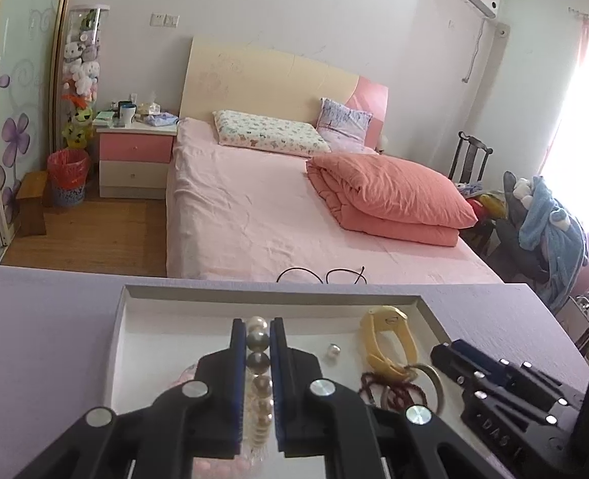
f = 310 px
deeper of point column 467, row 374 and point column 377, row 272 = point column 377, row 272
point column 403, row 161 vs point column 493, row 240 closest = point column 403, row 161
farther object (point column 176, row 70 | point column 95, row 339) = point column 176, row 70
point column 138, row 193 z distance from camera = 1.7 m
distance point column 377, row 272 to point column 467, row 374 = 0.9 m
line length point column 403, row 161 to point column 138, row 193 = 1.5 m
